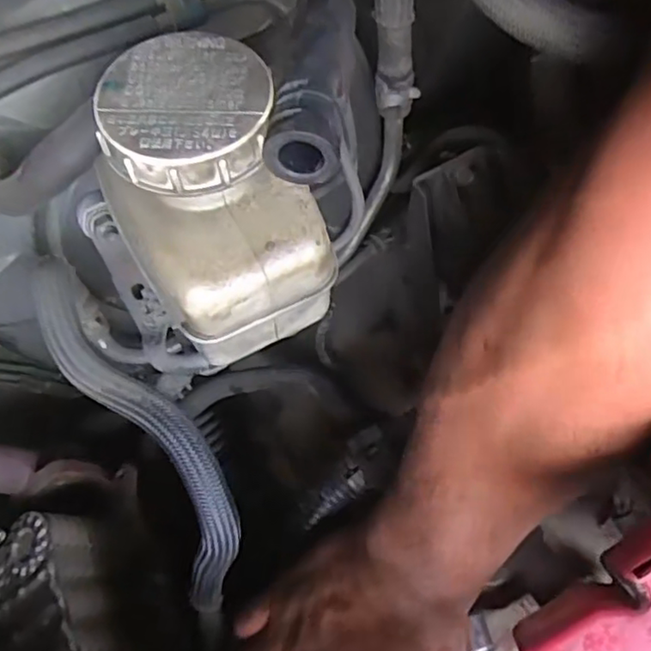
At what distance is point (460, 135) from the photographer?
353 mm

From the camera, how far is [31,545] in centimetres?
41.7

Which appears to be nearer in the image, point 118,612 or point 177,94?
point 177,94

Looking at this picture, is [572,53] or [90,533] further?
[90,533]

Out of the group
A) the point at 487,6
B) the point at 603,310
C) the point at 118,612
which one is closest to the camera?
the point at 603,310

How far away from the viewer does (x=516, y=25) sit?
22.7 centimetres

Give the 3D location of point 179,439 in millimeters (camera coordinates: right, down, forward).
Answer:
(-57, 45, 251)

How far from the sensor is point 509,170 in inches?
13.38

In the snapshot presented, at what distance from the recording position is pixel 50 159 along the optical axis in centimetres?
22.8

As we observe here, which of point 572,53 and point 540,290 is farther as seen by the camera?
point 572,53

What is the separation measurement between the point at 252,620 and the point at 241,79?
0.906ft

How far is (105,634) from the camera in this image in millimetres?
393

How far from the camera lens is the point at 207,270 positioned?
20.3cm

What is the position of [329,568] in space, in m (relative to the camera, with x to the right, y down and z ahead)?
(0.002, 0.130, 0.341)

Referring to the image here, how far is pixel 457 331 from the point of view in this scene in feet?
0.833

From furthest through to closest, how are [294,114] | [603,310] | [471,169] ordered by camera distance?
[471,169] → [603,310] → [294,114]

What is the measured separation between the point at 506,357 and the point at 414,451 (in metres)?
0.087

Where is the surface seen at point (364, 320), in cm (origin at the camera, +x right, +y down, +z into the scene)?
(2.9, -0.3, 47.1)

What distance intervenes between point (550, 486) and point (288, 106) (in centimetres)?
18.6

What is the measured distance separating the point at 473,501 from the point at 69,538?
0.949ft

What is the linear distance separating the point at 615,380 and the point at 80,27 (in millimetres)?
233

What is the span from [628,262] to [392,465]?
8.12 inches

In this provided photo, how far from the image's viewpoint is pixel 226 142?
0.184m
